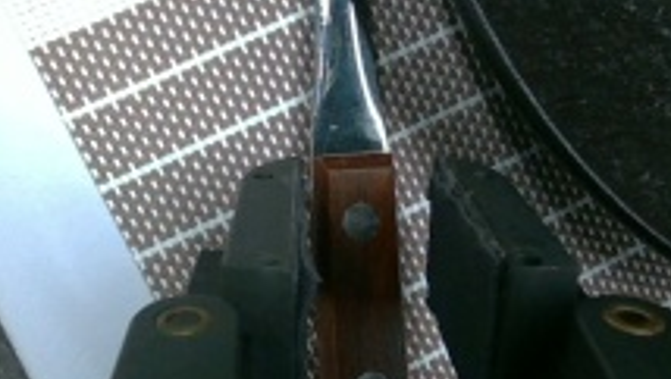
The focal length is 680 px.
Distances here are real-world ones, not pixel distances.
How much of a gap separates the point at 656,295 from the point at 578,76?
0.05 metres

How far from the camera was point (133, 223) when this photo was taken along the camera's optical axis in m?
0.11

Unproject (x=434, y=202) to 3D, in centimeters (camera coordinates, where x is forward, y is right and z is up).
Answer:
(9.3, 1.3, -0.2)

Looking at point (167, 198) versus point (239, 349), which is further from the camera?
point (167, 198)

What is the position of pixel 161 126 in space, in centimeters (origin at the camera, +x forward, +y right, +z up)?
(11.0, -2.8, 1.0)

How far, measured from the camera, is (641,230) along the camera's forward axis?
0.10 meters

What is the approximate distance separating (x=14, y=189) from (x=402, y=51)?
6.8 centimetres

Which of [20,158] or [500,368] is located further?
[20,158]

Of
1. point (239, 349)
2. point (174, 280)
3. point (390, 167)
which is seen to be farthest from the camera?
point (174, 280)

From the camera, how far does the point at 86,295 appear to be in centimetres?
11.1

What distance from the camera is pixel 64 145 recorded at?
108mm

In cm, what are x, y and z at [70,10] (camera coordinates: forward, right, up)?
(10.5, -4.2, 2.8)

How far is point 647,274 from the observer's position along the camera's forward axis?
13.0 cm

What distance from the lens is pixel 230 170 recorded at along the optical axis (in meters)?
0.11

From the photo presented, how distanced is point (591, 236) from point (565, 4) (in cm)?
4.6

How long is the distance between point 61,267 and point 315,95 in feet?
0.17

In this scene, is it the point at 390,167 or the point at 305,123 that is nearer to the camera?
the point at 390,167

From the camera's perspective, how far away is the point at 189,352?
6.2 centimetres

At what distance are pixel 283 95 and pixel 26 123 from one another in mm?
41

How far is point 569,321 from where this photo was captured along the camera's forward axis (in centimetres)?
7.1

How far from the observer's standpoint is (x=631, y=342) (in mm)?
65

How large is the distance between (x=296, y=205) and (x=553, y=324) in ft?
0.11

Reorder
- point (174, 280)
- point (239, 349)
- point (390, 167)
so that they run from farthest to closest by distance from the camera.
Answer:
point (174, 280) → point (390, 167) → point (239, 349)
